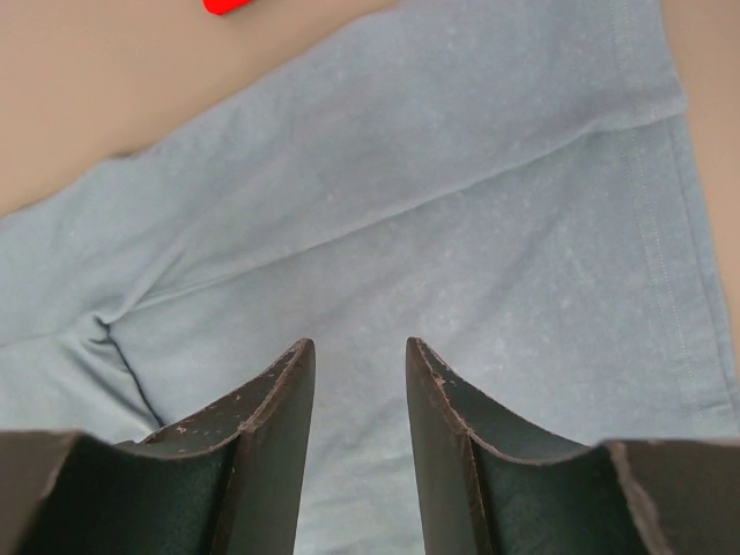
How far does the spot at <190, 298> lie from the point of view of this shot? The camera depth at the spot at <190, 298> is 0.293 m.
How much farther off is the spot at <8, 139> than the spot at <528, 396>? From the camera, the spot at <8, 139> is more distant than the spot at <528, 396> by 0.040 m.
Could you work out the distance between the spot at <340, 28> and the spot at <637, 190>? Going straight from the spot at <340, 28> to the spot at <637, 190> covers 0.178 m.
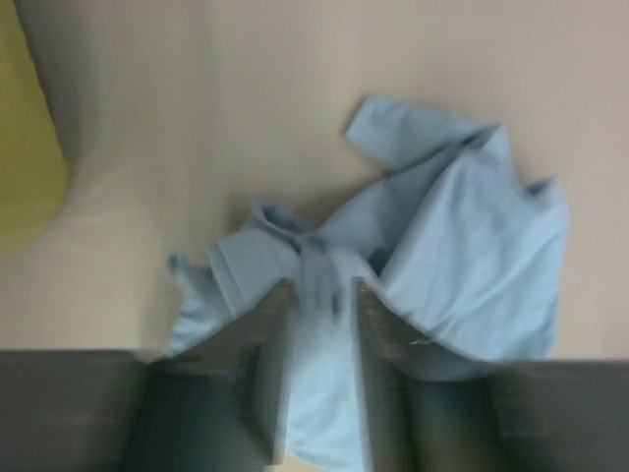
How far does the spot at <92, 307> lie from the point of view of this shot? The camera depth at the spot at <92, 307> is 0.270 m.
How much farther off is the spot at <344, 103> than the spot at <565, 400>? From the camera, the spot at <344, 103> is more distant than the spot at <565, 400> by 0.253 m.
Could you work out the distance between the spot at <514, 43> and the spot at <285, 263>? Going straight from the spot at <514, 43> to the spot at <285, 263> covers 0.256 m.
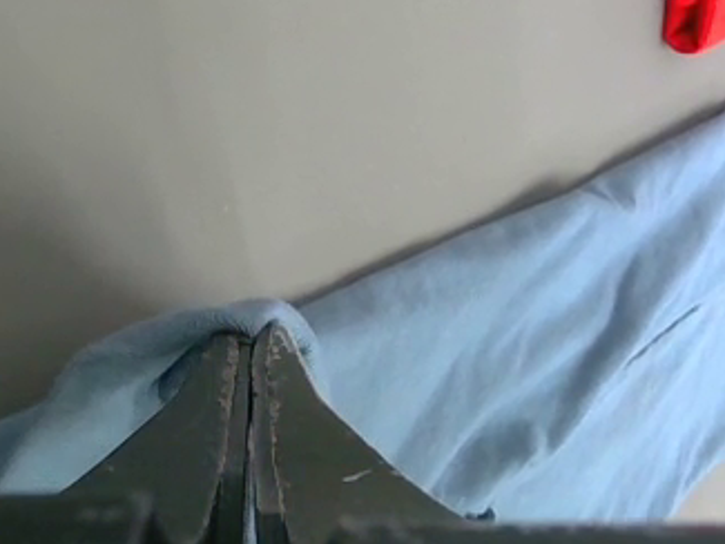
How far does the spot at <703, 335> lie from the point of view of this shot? The camera depth at the spot at <703, 335> is 0.542 m.
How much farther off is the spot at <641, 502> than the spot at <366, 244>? From the camera, the spot at <641, 502> is more distant than the spot at <366, 244> by 0.260 m.
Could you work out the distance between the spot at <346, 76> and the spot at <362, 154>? Going straight from the spot at <346, 76> to the spot at <362, 154> covers 0.023 m.
